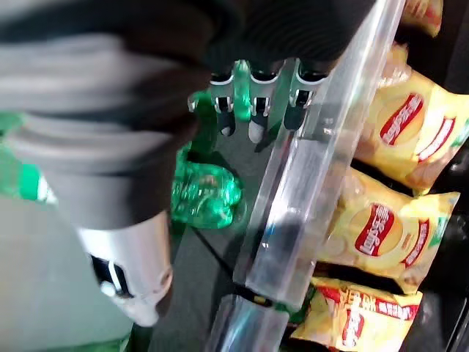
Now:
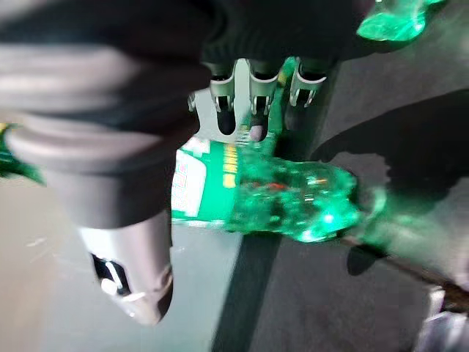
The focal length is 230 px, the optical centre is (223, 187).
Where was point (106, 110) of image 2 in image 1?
on the gripper
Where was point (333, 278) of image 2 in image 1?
[205, 278]
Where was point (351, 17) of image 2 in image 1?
on the gripper
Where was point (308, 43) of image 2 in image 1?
on the gripper
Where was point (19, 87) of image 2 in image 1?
on the gripper
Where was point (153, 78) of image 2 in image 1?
on the gripper
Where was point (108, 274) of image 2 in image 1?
on the gripper
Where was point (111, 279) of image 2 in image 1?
on the gripper
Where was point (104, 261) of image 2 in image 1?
on the gripper
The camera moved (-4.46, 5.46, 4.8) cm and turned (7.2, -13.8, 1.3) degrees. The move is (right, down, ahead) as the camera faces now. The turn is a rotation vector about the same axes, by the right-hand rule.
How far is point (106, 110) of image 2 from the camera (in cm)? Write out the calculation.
Same point in image 1: it moves with the camera, so can't triangulate
Estimated depth ≈ 4.5 cm
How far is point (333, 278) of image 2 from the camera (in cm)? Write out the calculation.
Same point in image 1: (205, 278)
Lens distortion: small
Without the rotation = (205, 278) rotated by (-7.2, 13.8, -1.3) degrees = (264, 315)
Disparity in x = 264 − 333 = -69 px
Pixels from centre = 264 − 223 = 41 px
Depth = (focal length × move right − pixels from centre × move ahead) ÷ disparity = (230 × (-4.46) − 41 × 4.8) ÷ (-69) = (-1025.8 − 196.8) ÷ (-69) = -1222.6 ÷ (-69) = 17.7 cm
